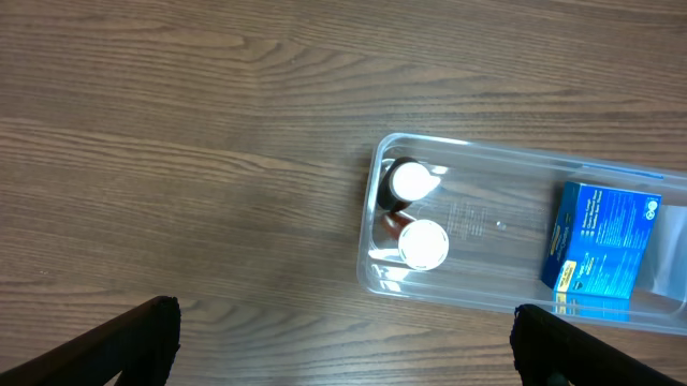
Measure the width of the white cap located at (423, 239) from the image. Tell me briefly. Answer: Edge to edge, the white cap located at (423, 239) spans 1.3 inches.
